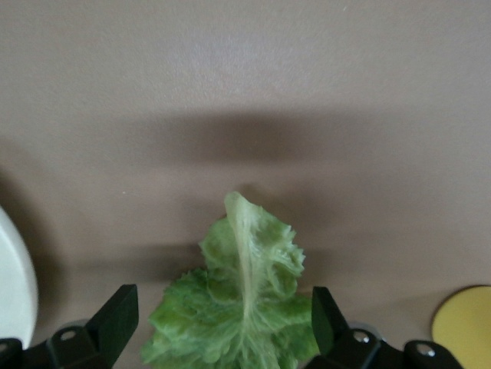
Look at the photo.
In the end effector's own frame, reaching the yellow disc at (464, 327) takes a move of 6 inches right, 1 inch down and 1 inch forward.
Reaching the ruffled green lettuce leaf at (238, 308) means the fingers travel 0 inches right, 1 inch down and 1 inch forward.
